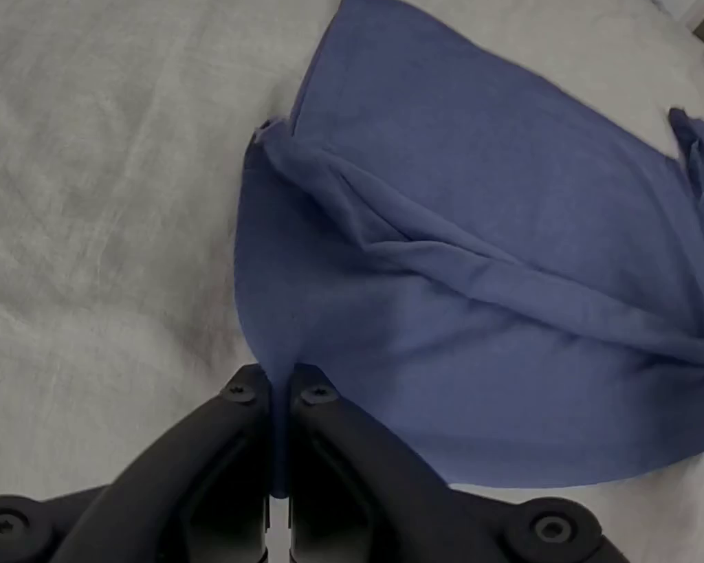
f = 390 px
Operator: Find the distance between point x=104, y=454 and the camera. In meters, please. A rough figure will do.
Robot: Maybe 0.14 meters.
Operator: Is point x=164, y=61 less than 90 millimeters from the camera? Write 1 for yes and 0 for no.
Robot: 0
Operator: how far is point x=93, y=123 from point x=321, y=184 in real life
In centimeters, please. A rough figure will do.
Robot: approx 13 centimeters
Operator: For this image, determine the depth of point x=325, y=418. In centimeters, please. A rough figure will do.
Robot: 9 centimeters or so.
